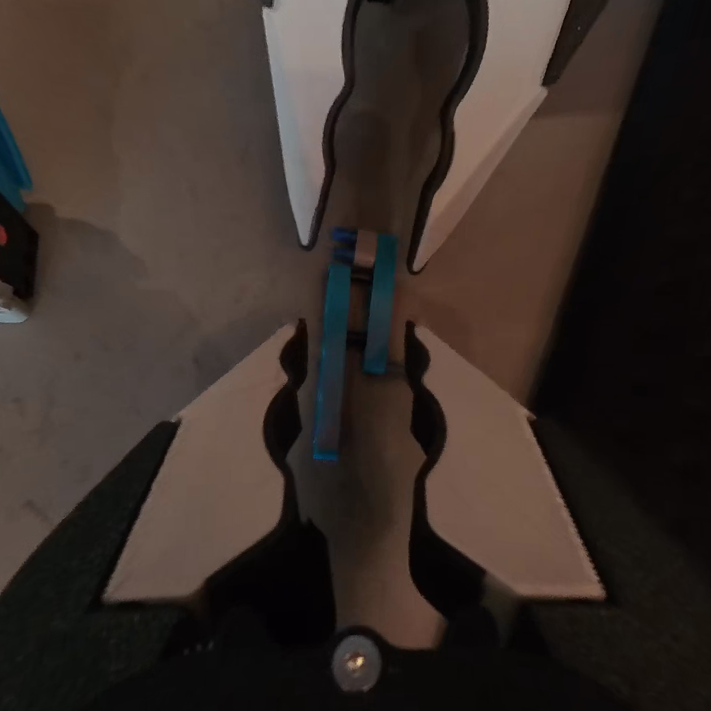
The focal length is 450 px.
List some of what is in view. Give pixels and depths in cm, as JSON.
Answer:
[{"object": "tan tabletop", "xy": [114, 121], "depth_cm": 17.6}]

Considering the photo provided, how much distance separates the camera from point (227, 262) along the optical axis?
6.64 inches

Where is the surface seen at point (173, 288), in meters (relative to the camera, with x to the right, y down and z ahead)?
(-0.064, -0.023, 0.162)

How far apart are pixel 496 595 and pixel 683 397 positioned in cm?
14.3

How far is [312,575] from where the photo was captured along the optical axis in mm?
145

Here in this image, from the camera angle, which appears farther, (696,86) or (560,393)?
(696,86)

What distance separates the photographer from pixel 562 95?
22.1 cm

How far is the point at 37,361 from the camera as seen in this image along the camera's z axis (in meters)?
0.15

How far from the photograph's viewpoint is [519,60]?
0.12 m

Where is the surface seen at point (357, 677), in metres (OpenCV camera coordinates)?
(0.000, 0.038, 0.052)

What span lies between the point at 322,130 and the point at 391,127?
0.08 m

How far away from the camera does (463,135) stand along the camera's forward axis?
132 millimetres

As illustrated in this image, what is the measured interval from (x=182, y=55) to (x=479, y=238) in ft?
0.46

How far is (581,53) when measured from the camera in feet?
0.76

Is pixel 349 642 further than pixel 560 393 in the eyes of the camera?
No

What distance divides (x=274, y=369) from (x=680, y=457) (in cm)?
14.5

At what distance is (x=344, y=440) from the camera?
159 mm
